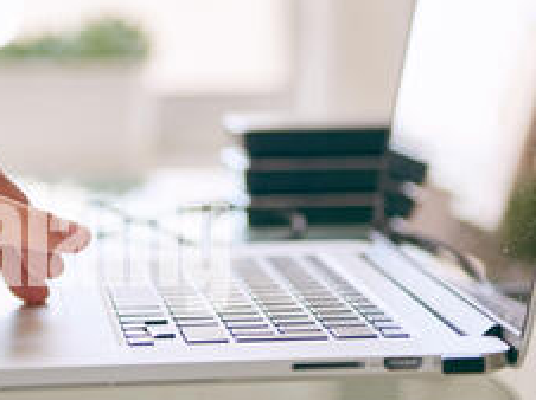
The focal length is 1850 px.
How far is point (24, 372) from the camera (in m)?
0.61
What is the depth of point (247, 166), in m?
0.94
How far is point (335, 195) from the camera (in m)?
0.93
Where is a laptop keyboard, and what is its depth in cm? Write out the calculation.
Position in the image: (252, 308)
Endpoints: (112, 308), (390, 315)
Size in the image = sqrt((390 - 112)^2 + (315 - 308)^2) = 278 px
Real size ≈ 10.1 cm
Distance from the camera = focal length * real size / size in the image = 1850 * 10.1 / 278 = 67.2 cm
